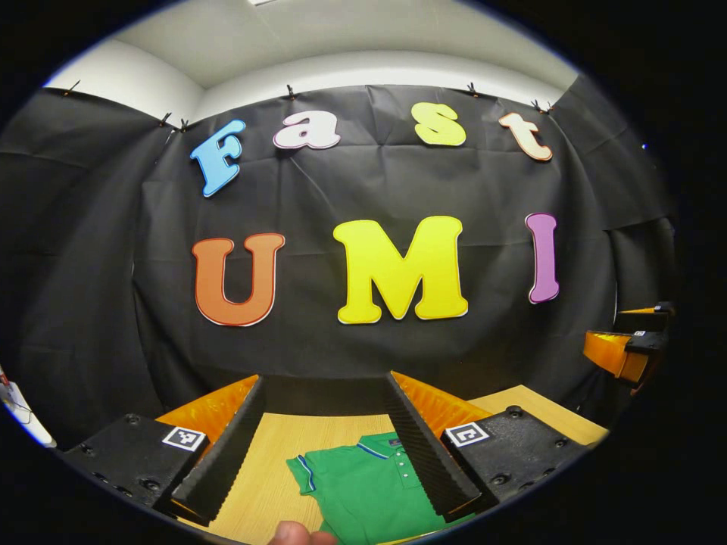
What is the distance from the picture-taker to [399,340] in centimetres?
61.6

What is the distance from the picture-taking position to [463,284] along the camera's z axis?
0.615 meters

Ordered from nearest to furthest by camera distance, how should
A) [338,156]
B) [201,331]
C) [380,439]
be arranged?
[380,439] < [201,331] < [338,156]

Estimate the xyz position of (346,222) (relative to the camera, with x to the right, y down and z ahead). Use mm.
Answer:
(-47, -166, 688)

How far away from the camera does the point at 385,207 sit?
0.696 meters

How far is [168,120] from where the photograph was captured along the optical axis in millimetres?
796

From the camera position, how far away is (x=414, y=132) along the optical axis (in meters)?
0.800

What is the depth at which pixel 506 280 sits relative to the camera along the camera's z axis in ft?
1.908

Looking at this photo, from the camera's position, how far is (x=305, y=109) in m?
0.857

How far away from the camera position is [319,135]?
80.8cm

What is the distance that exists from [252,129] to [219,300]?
0.870 m

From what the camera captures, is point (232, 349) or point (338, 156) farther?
point (338, 156)

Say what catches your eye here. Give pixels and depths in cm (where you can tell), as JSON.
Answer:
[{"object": "table", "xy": [269, 453], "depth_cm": 37.9}, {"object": "shirt", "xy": [367, 488]}]

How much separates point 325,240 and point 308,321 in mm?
261

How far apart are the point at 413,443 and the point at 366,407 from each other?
2.045ft

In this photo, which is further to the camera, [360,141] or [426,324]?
[360,141]

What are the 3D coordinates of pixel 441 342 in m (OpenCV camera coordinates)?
(0.215, 0.209, 0.604)

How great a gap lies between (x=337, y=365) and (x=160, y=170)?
1196 millimetres
